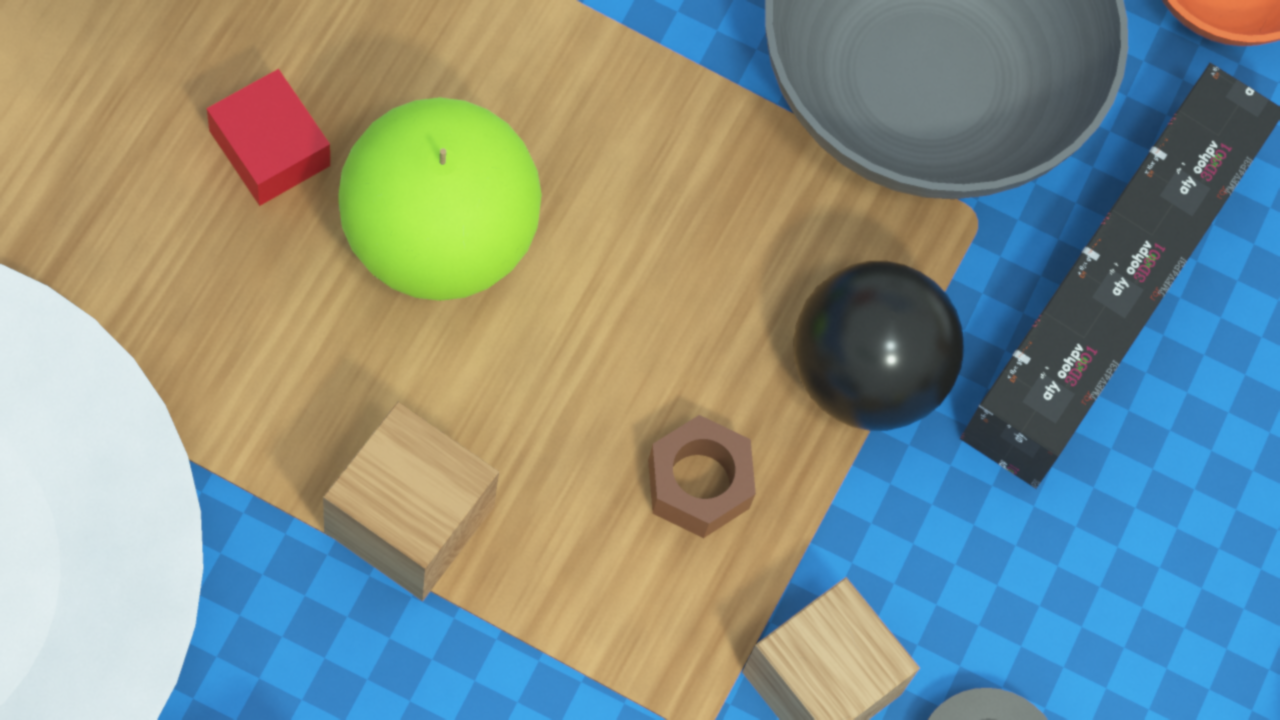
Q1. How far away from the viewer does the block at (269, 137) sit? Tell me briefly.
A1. The camera is 121.5 centimeters from the block at (269, 137).

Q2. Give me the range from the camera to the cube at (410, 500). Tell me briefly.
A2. Around 114.3 centimeters.

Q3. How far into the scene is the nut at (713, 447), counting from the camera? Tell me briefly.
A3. About 119.7 centimeters.

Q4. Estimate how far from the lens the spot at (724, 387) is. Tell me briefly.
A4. The depth is 121.9 centimeters.

